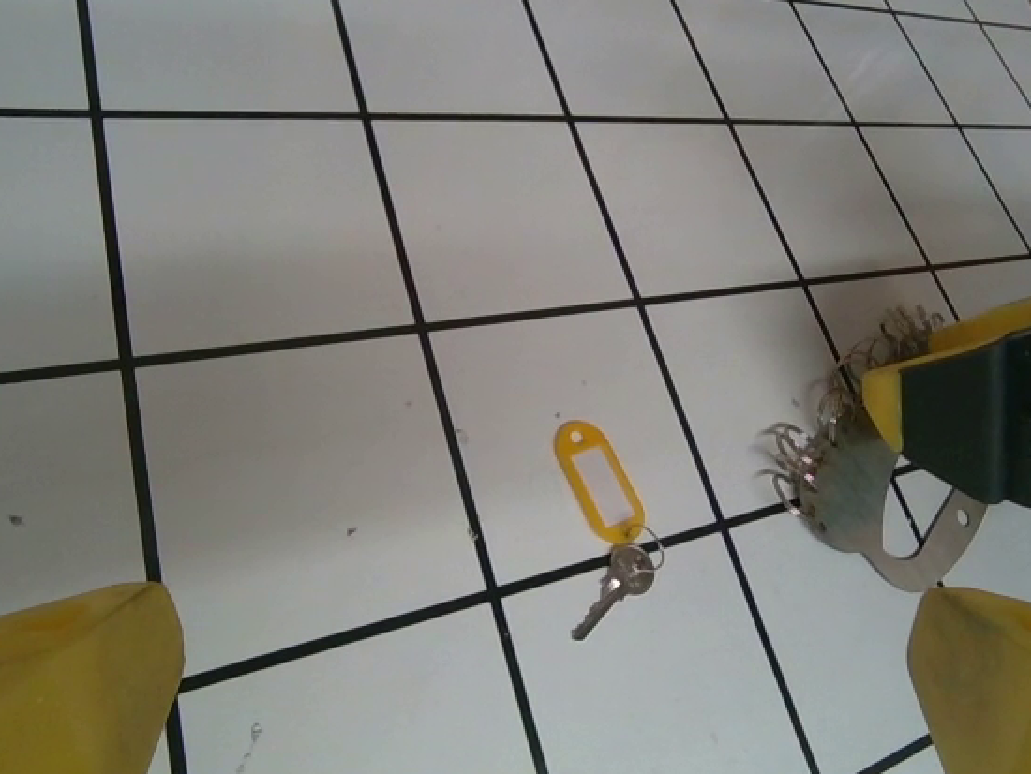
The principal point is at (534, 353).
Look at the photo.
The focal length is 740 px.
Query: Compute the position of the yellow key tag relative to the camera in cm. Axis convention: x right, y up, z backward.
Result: (2.7, -5.5, -27.9)
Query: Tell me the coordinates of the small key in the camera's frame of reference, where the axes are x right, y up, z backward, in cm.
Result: (3.6, -7.9, -27.1)
